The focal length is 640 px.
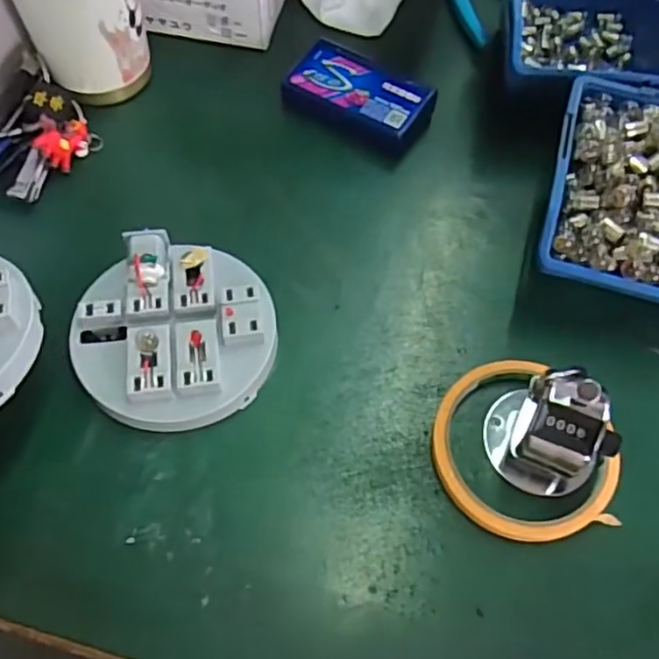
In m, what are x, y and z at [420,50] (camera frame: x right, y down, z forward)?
(0.067, -0.206, 0.472)

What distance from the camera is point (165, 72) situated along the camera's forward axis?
452mm

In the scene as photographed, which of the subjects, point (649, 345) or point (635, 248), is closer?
point (635, 248)

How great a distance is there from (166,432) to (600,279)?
0.23m

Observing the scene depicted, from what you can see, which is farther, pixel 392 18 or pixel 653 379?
pixel 392 18

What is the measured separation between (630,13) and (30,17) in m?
0.40

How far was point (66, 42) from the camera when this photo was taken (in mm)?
390

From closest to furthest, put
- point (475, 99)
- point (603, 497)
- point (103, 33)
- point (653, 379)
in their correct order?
point (603, 497)
point (653, 379)
point (103, 33)
point (475, 99)

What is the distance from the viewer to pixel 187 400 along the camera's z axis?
31.3 cm

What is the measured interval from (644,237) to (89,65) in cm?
34.3

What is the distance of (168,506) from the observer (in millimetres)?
304

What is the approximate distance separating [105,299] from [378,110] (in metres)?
0.20

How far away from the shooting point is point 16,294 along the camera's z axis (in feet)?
0.95

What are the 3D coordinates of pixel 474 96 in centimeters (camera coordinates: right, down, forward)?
(10.3, -16.5, 45.5)

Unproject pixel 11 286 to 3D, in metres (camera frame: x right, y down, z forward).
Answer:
(-0.145, -0.020, 0.293)

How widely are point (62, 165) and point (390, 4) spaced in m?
0.26

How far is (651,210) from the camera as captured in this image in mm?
322

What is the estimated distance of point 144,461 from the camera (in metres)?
0.31

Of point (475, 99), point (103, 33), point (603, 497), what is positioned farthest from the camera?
point (475, 99)

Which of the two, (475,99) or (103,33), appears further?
(475,99)

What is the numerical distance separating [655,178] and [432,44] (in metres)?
0.21

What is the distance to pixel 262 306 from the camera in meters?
0.33

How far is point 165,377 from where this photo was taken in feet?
1.02
